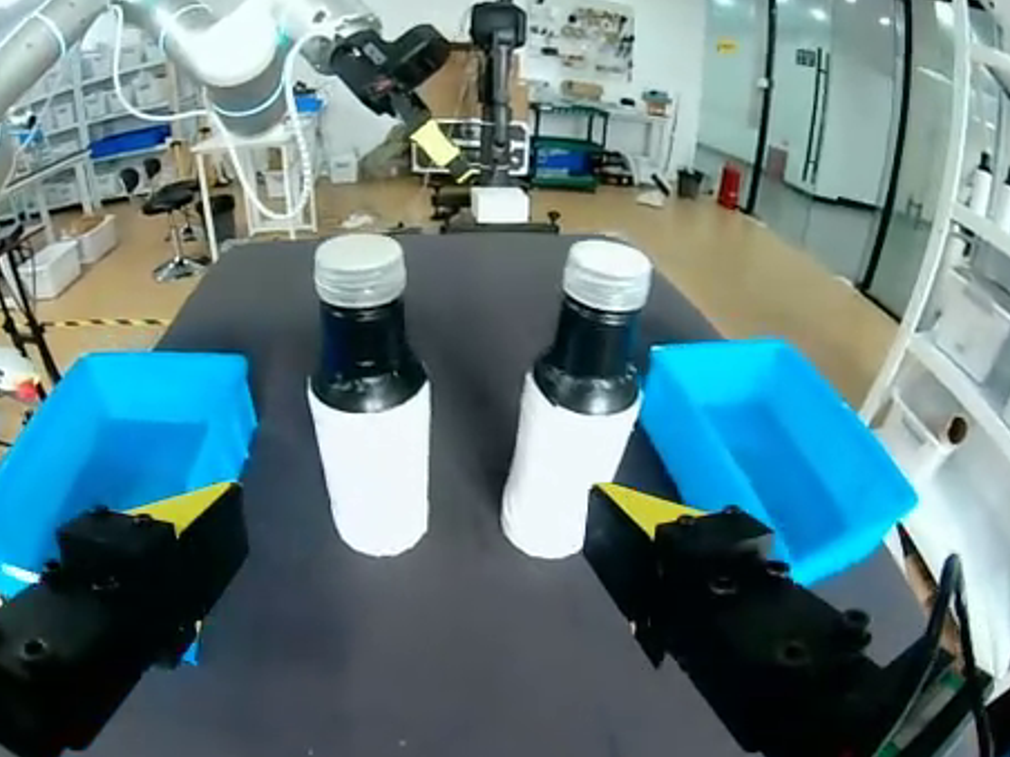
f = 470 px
From the image, the width of the cap at (360, 273) is estimated at 3.8cm.
A straight line from the bottle at (584, 382) to the cap at (360, 273) would be 11.6cm long.
